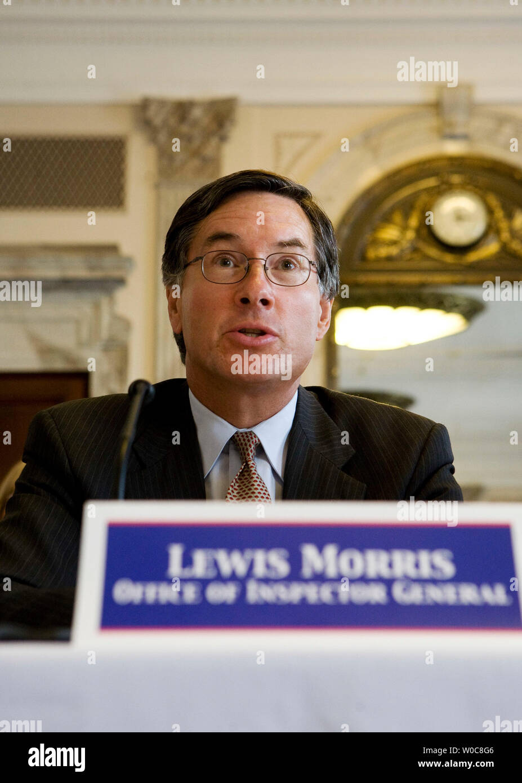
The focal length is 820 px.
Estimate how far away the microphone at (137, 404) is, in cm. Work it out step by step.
Edge pixels: (148, 381), (115, 497)
Physical size across the view: about 15.2 cm
Size in pixels = sqrt((148 - 115)^2 + (497 - 381)^2) = 121 px
Distance = focal length * physical size / size in pixels = 820 * 15.2 / 121 = 103.0 cm
